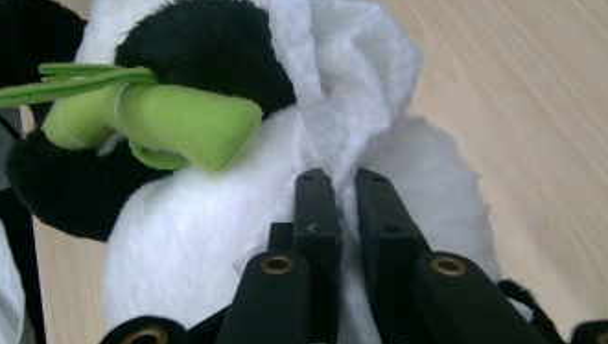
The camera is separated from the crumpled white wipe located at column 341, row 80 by 110 millimeters.
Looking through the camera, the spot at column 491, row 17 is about 252 millimeters away.
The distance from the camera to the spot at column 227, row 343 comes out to 53 millimeters.
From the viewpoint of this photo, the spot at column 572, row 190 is 201 millimeters away.
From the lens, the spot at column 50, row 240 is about 219 millimeters away.
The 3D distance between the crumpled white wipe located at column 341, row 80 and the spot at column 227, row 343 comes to 78 millimeters.
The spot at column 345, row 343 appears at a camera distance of 79 millimeters.
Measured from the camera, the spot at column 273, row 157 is 114 millimeters away.
